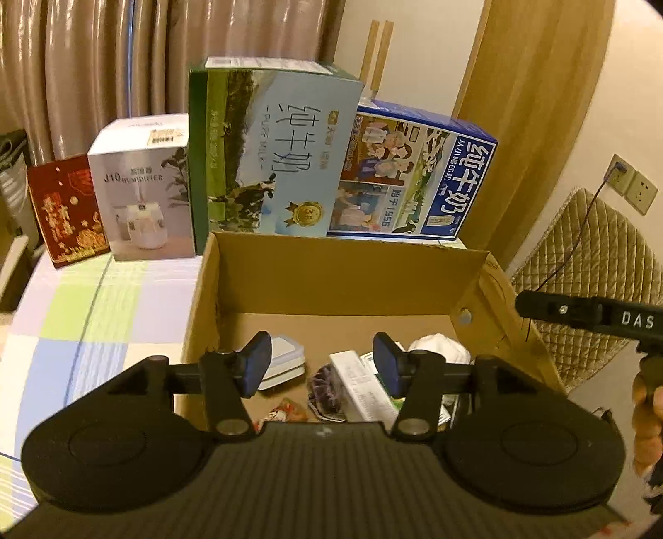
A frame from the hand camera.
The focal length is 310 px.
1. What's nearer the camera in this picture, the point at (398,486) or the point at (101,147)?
The point at (398,486).
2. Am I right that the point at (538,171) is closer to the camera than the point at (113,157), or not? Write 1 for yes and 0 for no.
0
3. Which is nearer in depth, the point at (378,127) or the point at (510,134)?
The point at (378,127).
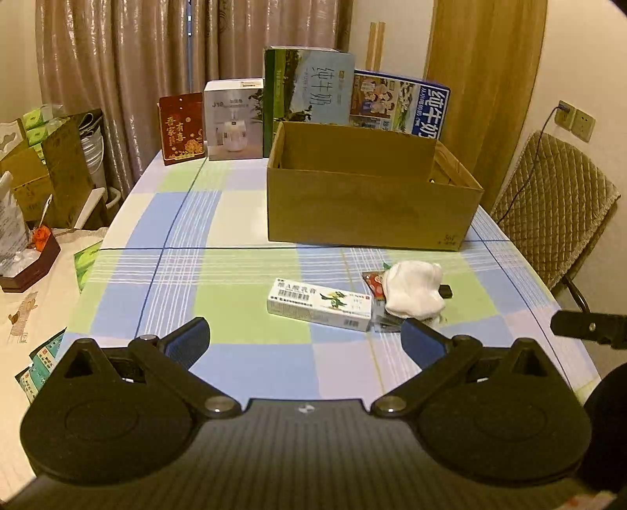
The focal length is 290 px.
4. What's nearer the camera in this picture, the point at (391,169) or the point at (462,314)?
The point at (462,314).
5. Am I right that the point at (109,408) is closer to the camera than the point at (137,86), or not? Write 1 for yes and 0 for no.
1
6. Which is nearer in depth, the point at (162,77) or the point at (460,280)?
The point at (460,280).
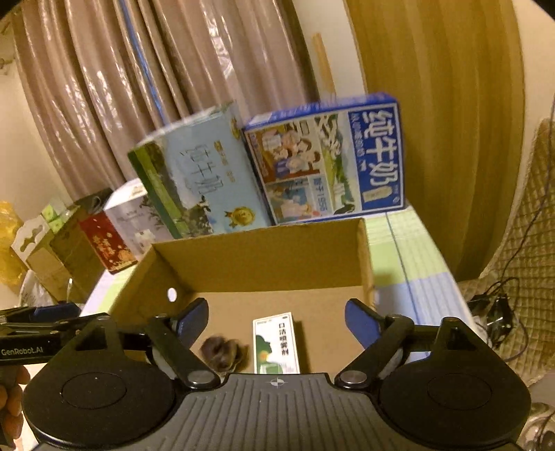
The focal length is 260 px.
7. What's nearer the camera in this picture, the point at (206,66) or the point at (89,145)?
The point at (206,66).
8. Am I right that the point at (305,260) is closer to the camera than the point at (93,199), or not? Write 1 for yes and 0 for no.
1
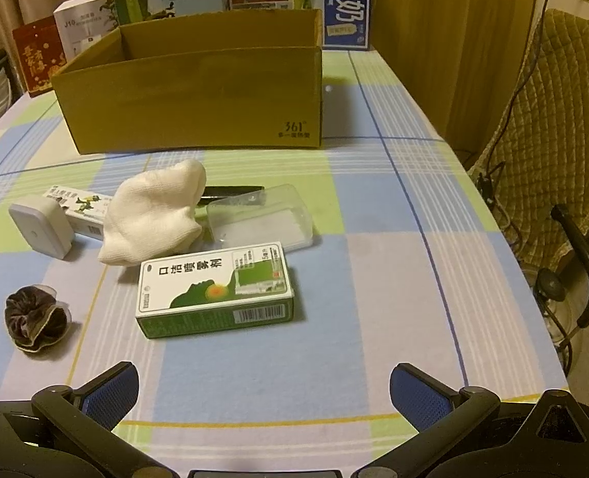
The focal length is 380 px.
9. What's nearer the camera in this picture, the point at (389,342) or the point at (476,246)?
The point at (389,342).
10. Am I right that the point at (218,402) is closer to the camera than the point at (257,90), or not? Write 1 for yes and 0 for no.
1
